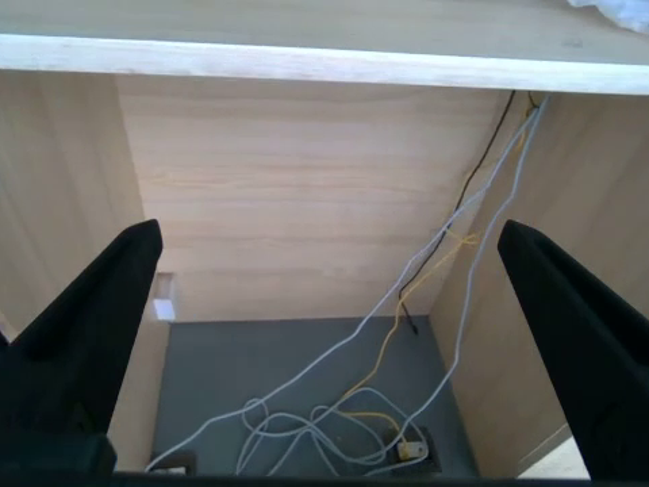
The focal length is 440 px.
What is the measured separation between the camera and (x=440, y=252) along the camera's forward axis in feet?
3.497

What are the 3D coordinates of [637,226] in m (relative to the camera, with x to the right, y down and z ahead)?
(0.420, -0.022, 0.631)

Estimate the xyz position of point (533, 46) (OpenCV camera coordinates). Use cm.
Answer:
(12.8, -12.2, 28.9)

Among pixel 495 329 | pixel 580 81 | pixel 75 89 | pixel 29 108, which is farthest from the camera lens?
pixel 495 329

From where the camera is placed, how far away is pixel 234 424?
1.003 m

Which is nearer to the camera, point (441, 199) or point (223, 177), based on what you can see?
point (223, 177)

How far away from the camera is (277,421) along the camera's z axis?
1019 millimetres

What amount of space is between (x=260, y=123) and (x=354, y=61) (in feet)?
1.743

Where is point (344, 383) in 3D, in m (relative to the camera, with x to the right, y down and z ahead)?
(0.042, 0.346, 1.095)

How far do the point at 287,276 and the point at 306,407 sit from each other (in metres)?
0.311

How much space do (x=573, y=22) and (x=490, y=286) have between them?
69.9cm

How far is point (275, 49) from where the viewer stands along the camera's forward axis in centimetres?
25.7

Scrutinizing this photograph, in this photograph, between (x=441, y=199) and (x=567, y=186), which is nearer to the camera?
(x=567, y=186)

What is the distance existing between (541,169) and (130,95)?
69.8 centimetres

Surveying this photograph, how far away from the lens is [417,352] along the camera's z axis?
1.169 metres

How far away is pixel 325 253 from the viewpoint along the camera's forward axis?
1.034 metres

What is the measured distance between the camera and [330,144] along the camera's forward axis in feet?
2.705

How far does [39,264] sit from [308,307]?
2.543ft

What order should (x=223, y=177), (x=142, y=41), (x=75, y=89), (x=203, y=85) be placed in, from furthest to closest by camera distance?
(x=223, y=177) > (x=203, y=85) > (x=75, y=89) > (x=142, y=41)

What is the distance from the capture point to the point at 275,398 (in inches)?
41.44

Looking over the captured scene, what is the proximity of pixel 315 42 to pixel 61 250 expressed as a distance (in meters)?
0.409

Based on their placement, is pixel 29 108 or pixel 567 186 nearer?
pixel 29 108

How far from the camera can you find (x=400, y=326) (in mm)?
1208
